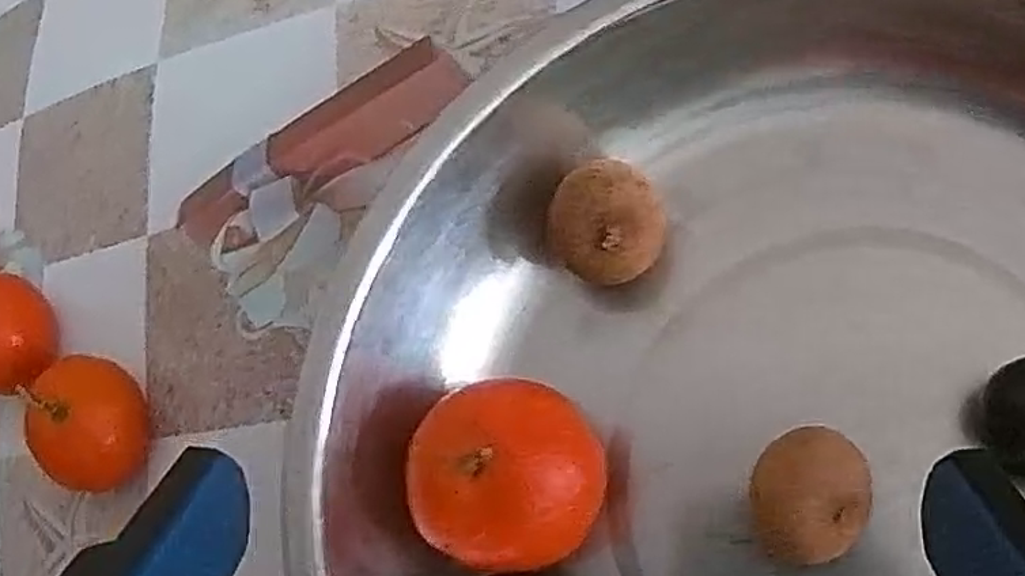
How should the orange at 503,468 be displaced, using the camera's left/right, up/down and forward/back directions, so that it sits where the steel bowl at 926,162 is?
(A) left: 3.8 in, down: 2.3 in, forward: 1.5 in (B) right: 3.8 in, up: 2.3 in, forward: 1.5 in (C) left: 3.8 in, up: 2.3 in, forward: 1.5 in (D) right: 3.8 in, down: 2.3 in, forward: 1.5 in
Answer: (B)
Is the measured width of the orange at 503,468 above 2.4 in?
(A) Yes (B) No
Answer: (B)
